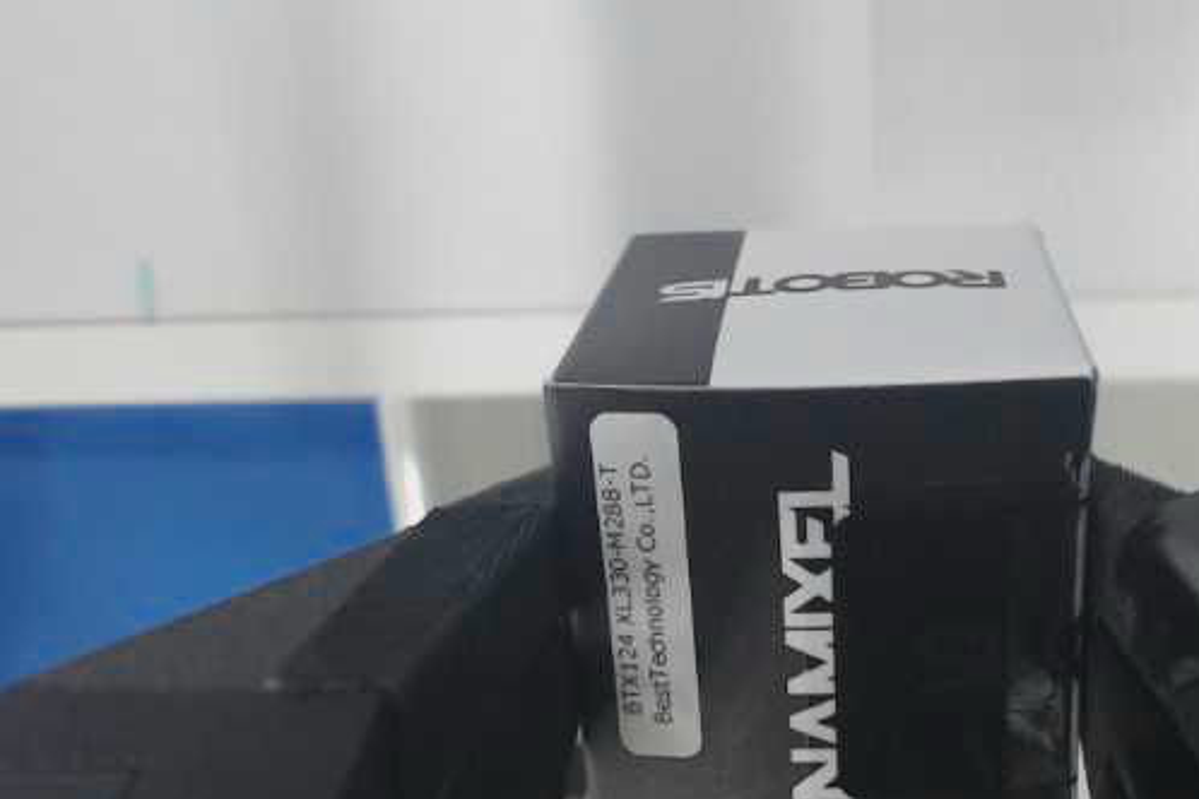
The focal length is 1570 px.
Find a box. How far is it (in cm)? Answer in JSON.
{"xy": [822, 436], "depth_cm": 12.9}
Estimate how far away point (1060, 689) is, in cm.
13.8
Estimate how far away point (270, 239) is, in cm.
27.4
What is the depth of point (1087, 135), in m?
0.26
